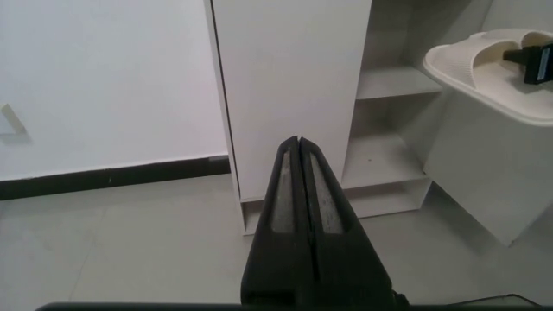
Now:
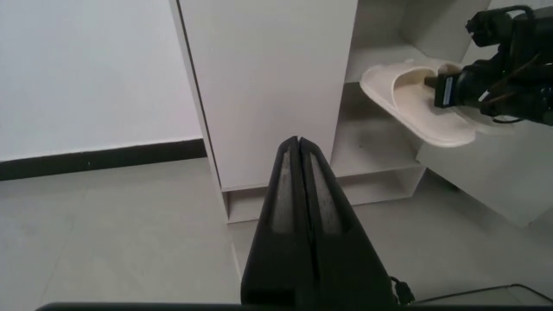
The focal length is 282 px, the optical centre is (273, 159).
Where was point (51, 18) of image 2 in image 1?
[91, 47]
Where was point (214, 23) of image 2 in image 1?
[245, 48]
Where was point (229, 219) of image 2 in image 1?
[245, 231]
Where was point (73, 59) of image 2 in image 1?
[106, 82]
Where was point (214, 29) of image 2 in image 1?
[245, 53]
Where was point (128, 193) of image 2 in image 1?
[148, 207]
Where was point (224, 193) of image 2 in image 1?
[242, 204]
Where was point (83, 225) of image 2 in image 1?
[106, 237]
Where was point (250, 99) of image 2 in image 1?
[272, 114]
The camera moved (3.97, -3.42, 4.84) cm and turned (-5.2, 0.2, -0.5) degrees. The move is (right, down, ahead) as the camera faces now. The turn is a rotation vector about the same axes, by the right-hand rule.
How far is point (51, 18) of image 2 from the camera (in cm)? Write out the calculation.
Match in image 1: (91, 47)
Lens distortion: small
Without the rotation = (91, 47) rotated by (5.2, -0.2, 0.5) degrees = (83, 14)
Shift in x = 83 − 51 = 32 px
Pixels from centre = 83 − 273 = -190 px
Depth = (focal length × move right − pixels from centre × move ahead) ÷ shift = (282 × 3.97 − (-190) × 4.84) ÷ 32 = (1119.54 − (-919.6)) ÷ 32 = 2039.14 ÷ 32 = 63.7 cm
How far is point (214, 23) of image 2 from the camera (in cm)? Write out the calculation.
Match in image 1: (245, 48)
Lens distortion: small
Without the rotation = (245, 48) rotated by (5.2, -0.2, 0.5) degrees = (244, 17)
Shift in x = 244 − 214 = 30 px
Pixels from centre = 244 − 273 = -29 px
Depth = (focal length × move right − pixels from centre × move ahead) ÷ shift = (282 × 3.97 − (-29) × 4.84) ÷ 30 = (1119.54 − (-140.36)) ÷ 30 = 1259.9 ÷ 30 = 42.0 cm
